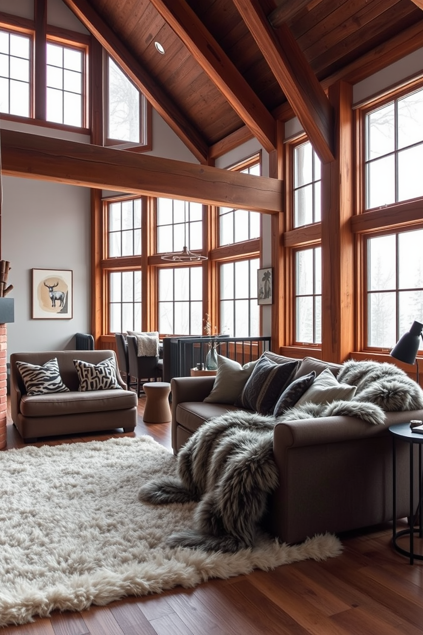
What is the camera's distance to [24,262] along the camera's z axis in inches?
321

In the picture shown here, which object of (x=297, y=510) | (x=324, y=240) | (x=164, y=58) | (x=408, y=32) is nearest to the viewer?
(x=297, y=510)

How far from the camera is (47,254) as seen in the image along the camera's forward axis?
834 cm

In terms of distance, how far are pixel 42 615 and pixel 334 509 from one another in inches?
55.3

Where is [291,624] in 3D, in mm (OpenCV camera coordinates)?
(294, 1132, 1836)

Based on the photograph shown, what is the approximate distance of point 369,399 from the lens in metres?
2.72

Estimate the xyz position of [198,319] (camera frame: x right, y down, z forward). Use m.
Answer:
(-0.20, 0.03, 7.71)

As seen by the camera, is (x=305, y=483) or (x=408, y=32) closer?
(x=305, y=483)

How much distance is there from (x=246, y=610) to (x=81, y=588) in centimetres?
66

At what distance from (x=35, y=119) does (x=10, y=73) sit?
31.8 inches

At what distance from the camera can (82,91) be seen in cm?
848

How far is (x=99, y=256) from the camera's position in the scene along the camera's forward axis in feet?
28.5

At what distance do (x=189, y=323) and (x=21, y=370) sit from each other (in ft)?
11.2

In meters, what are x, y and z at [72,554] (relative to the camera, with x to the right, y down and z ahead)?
(-0.64, 1.09, 2.29)

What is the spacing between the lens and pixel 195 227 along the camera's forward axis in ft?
25.4

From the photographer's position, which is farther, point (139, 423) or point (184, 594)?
point (139, 423)

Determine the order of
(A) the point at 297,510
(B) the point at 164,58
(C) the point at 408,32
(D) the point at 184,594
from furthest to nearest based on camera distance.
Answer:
(B) the point at 164,58
(C) the point at 408,32
(A) the point at 297,510
(D) the point at 184,594

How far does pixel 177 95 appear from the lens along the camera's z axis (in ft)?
24.0

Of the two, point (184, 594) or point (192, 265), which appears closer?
point (184, 594)

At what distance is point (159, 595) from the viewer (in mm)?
2033

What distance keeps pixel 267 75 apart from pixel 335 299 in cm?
281

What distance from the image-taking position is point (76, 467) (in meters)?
3.69

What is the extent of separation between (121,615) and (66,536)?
2.34ft
